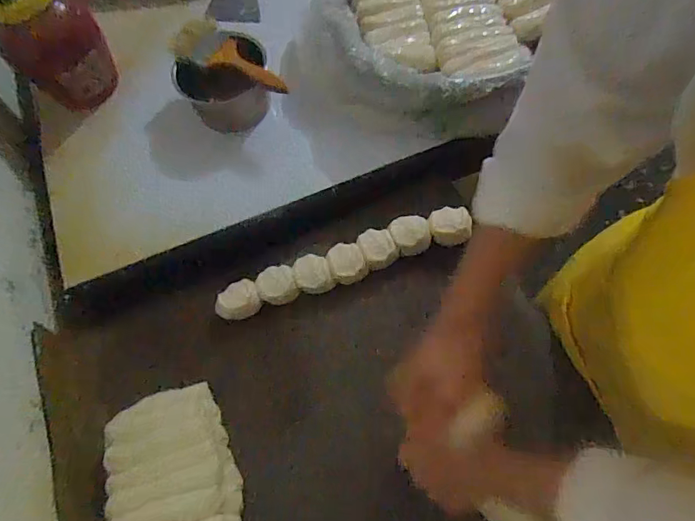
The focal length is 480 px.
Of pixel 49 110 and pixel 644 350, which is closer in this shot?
pixel 644 350

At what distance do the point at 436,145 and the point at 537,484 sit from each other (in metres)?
0.456

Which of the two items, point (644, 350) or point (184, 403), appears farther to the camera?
point (184, 403)

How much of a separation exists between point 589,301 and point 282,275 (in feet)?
1.223

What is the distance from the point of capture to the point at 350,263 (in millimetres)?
635

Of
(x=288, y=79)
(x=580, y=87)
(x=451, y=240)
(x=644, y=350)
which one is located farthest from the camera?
(x=288, y=79)

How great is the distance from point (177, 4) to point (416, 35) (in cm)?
43.8

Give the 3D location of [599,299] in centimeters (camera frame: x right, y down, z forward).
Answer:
(26.3, 4.1, 50.1)

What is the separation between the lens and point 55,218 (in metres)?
0.735

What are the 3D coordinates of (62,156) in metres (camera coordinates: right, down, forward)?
(-0.440, -0.160, 0.738)

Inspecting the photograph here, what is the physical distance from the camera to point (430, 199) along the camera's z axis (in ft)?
2.150

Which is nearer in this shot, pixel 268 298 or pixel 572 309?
pixel 572 309

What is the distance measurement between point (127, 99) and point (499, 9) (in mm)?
579

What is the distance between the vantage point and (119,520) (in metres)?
0.506

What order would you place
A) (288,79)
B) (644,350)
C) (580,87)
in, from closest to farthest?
(580,87)
(644,350)
(288,79)

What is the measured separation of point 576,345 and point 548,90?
1.090ft

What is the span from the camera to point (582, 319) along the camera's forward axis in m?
0.544

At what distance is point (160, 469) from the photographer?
21.02 inches

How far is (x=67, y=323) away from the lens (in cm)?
61.3

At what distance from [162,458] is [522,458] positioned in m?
0.428

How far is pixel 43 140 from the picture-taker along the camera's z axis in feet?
2.384

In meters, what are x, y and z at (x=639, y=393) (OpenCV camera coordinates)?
(0.276, 0.126, 0.454)

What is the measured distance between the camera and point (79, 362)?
2.003 ft
